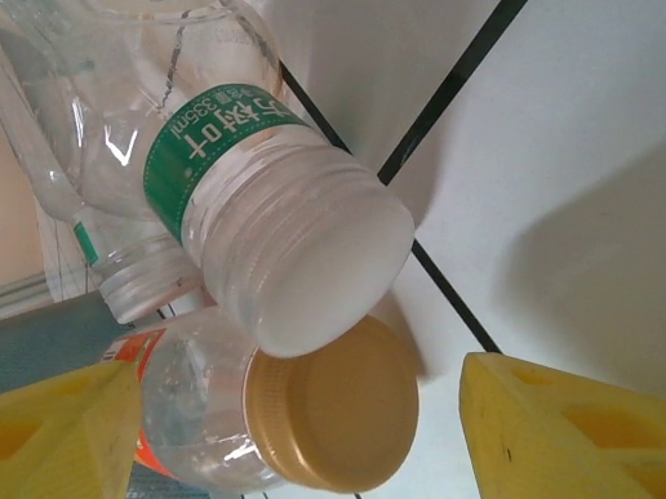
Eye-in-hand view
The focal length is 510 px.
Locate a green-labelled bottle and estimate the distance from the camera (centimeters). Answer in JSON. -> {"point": [223, 156], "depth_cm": 10.0}
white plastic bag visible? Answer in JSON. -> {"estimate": false}
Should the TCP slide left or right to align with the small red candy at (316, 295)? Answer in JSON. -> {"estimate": null}
